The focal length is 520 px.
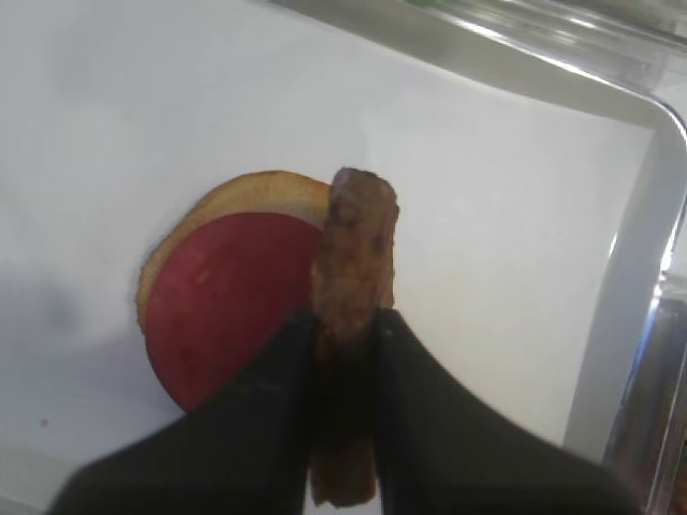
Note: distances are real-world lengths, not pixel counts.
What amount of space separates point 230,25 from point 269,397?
0.183 m

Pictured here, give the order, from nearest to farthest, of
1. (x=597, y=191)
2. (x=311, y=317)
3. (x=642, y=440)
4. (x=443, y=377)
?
1. (x=443, y=377)
2. (x=311, y=317)
3. (x=642, y=440)
4. (x=597, y=191)

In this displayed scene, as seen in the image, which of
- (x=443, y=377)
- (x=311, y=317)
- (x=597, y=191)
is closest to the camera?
(x=443, y=377)

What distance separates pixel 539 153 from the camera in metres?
0.229

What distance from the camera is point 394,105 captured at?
0.224 m

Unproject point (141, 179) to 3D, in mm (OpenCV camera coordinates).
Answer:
(-83, -25, 213)

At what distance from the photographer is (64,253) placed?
20.9 cm

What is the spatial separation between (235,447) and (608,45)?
224mm

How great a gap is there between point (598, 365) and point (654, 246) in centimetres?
5.8

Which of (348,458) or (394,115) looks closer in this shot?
(348,458)

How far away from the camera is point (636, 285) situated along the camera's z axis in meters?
0.231

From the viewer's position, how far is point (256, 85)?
218 mm

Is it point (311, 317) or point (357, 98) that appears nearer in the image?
point (311, 317)

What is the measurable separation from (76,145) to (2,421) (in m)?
0.112

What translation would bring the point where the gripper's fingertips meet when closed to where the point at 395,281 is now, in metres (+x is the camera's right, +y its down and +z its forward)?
(0.021, -0.008, 0.100)

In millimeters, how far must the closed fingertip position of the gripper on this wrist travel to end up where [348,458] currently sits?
24

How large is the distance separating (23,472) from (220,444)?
0.628 feet

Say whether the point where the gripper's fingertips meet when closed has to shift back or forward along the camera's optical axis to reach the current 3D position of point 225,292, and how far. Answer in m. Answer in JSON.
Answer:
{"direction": "forward", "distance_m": 0.067}

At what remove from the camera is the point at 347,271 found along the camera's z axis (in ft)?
0.367

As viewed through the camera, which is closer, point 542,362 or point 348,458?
point 348,458

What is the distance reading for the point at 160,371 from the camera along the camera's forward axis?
18.9 centimetres

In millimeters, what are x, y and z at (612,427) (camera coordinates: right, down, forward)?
(113, 79, 225)

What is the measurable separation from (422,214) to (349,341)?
0.123 m

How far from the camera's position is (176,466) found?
57 millimetres

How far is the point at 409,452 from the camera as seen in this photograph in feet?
0.209

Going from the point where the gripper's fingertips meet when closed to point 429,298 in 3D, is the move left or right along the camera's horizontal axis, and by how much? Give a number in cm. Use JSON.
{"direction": "right", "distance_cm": 3.6}

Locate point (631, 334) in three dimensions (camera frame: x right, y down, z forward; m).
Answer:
(0.124, 0.040, 0.229)
